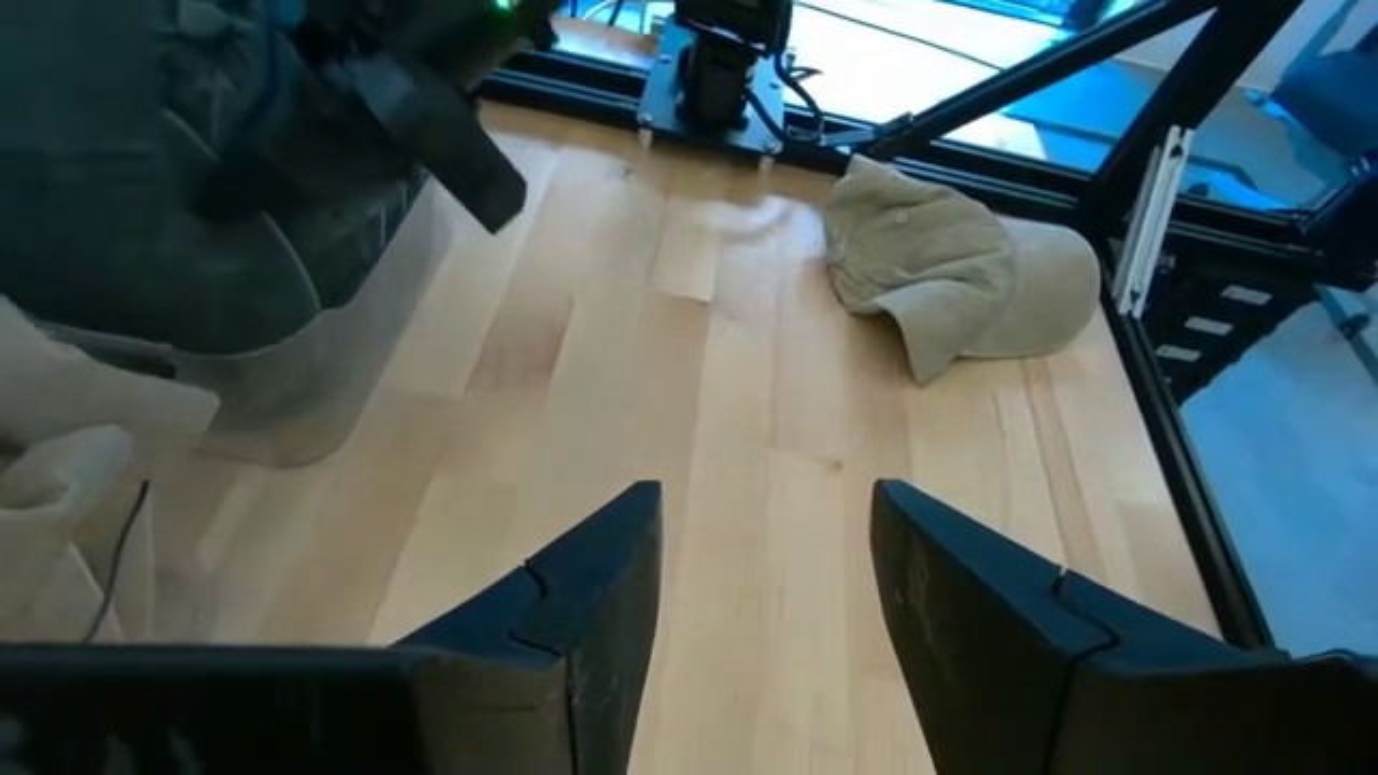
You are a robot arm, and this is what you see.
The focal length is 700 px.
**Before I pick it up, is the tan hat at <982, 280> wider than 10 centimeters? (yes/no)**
Yes

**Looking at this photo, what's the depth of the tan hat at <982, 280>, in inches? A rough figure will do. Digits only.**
20

